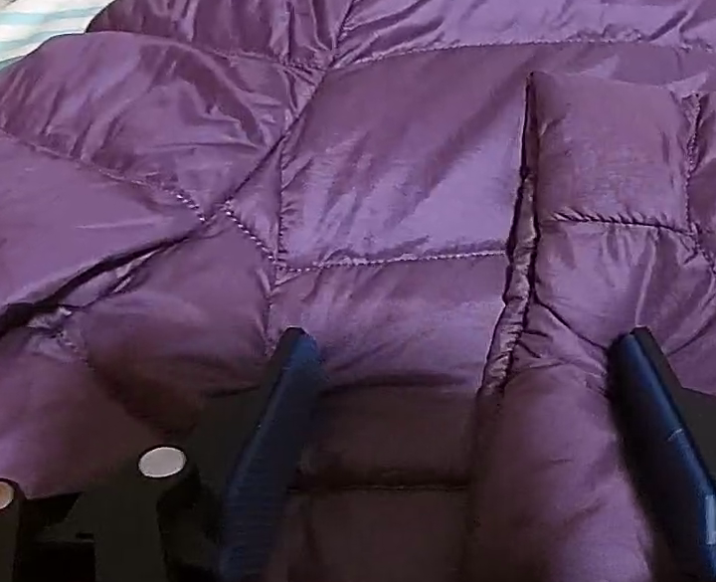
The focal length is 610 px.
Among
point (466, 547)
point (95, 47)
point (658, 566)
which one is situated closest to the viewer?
point (658, 566)

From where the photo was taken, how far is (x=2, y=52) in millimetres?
241

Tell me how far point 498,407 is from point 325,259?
0.160 feet

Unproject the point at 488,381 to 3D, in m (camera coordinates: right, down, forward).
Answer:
(0.024, 0.017, 0.112)

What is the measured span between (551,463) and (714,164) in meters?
0.08

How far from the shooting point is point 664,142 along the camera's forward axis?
124 millimetres

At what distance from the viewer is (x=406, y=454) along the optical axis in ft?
0.37

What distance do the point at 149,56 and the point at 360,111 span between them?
0.08m

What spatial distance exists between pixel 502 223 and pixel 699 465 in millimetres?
69

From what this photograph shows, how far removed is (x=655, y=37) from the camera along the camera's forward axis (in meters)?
0.15

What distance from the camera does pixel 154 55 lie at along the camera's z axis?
0.17 meters

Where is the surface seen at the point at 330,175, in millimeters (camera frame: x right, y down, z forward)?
(-6, -25, 134)

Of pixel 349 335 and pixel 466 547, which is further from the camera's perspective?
pixel 349 335

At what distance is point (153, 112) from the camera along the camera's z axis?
155 millimetres

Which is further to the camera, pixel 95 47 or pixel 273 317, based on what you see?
pixel 95 47

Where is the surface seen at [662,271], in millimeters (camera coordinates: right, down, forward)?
(59, -3, 110)

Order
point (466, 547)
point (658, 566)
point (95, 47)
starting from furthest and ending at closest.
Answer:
point (95, 47) → point (466, 547) → point (658, 566)

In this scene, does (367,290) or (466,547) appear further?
(367,290)

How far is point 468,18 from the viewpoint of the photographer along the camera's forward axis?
153 mm

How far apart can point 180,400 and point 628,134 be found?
0.370 feet

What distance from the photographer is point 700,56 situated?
0.454ft

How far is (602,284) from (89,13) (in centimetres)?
24.7

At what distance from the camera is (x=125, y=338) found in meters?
0.13
